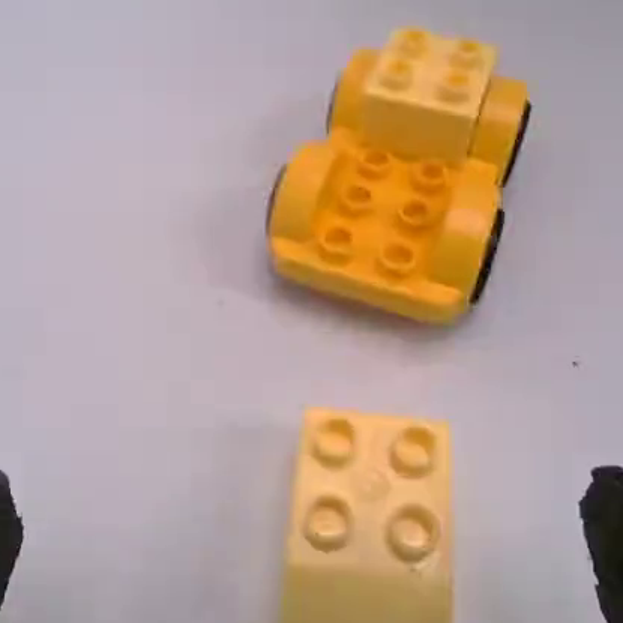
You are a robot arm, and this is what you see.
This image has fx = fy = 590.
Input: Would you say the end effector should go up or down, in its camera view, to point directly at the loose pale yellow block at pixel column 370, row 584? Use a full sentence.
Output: In the wrist camera frame, the gripper points at the loose pale yellow block at pixel column 370, row 584 by going down.
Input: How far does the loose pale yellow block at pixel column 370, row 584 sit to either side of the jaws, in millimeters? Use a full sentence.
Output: The left/right displacement of the loose pale yellow block at pixel column 370, row 584 relative to the tool tip is 13 millimeters right.
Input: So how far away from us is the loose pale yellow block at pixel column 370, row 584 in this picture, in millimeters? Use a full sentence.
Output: The loose pale yellow block at pixel column 370, row 584 lies at roughly 107 millimeters from the camera.
